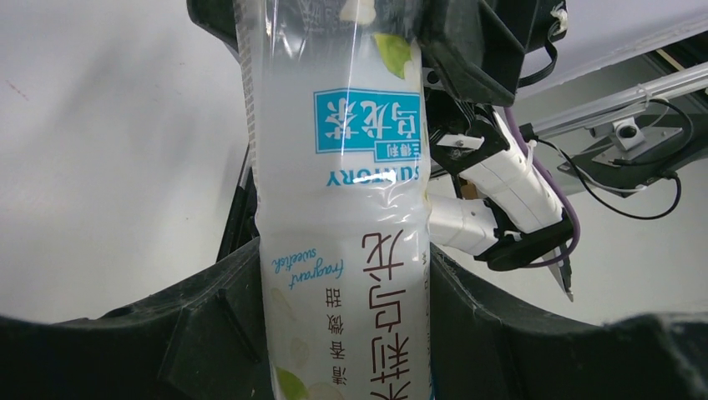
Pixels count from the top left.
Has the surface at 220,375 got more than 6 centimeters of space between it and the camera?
yes
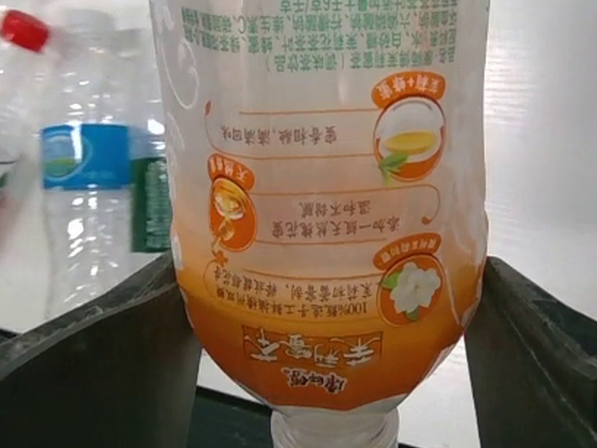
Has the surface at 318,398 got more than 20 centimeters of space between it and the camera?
no
